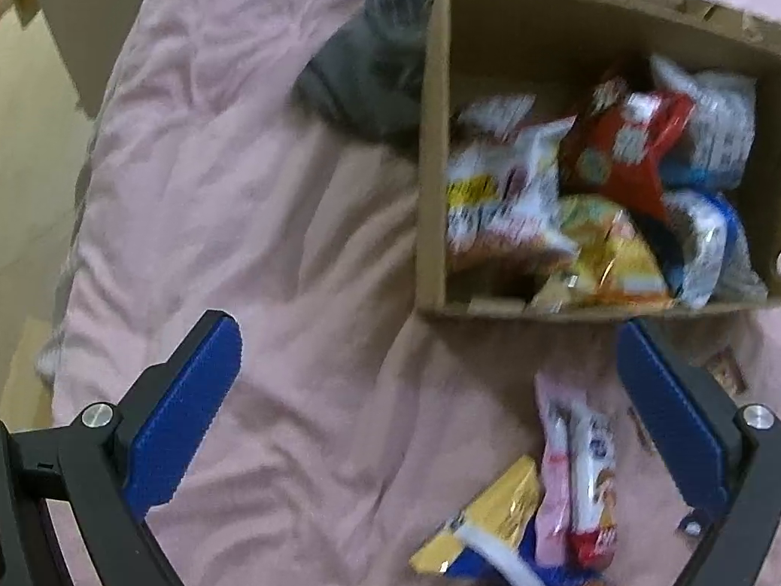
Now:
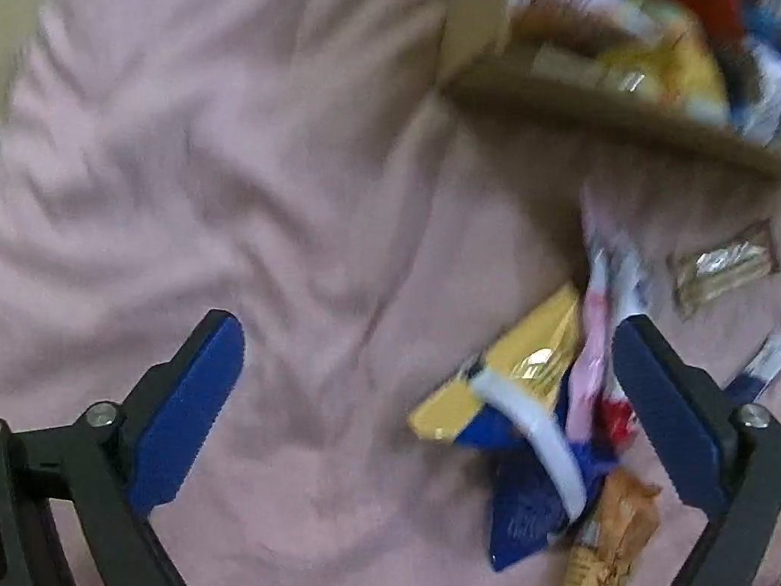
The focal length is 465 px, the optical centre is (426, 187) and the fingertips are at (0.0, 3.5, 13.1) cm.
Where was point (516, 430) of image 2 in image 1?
[490, 565]
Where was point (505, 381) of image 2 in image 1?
[480, 529]
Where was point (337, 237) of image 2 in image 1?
[346, 434]
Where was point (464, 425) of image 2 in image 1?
[451, 562]
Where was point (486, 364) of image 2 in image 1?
[465, 518]
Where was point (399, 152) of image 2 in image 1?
[389, 365]
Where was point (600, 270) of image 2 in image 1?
[560, 433]
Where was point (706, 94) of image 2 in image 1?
[641, 271]
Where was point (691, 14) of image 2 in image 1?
[618, 206]
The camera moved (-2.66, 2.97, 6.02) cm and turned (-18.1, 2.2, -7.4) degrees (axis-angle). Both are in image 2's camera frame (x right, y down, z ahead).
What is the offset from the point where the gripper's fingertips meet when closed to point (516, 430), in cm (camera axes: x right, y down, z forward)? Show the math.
In image 1: (490, 565)
Lens distortion: noticeable, but triangulation still works here
Corrected for the turn = (490, 565) rotated by (18.1, -2.2, 7.4) degrees = (430, 368)
Disparity in x = 430 - 516 = -86 px
Pixels from centre = 430 - 426 = 4 px
Depth = (focal length * move right - pixels from centre * move ahead) / disparity = (465 * (-2.66) - 4 * 6.02) / (-86) = (-1236.9 - 24.08) / (-86) = -1260.98 / (-86) = 14.7 cm
Right of the camera ~ 3.2 cm
Down from the camera ~ 8.6 cm
Offset = (right, down, depth) - fingertips = (3.2, 8.6, 14.7) - (0.0, 3.5, 13.1) = (3.2, 5.1, 1.6) cm
Would closing now pinch that exact spot? no
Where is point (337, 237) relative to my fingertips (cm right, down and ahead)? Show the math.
In image 1: (346, 434)
Lens distortion: too large to triangulate
Depth by eye ~ 18.3 cm
Right of the camera = (x - centre x) * depth / focal length = (337 - 426) * 18.3 / 465 = -3.5 cm
Down from the camera = (y - centre y) * depth / focal length = (237 - 187) * 18.3 / 465 = 2.0 cm
Offset = (right, down, depth) - fingertips = (-3.5, 2.0, 18.3) - (0.0, 3.5, 13.1) = (-3.5, -1.5, 5.2) cm
Would closing now pinch that exact spot? no
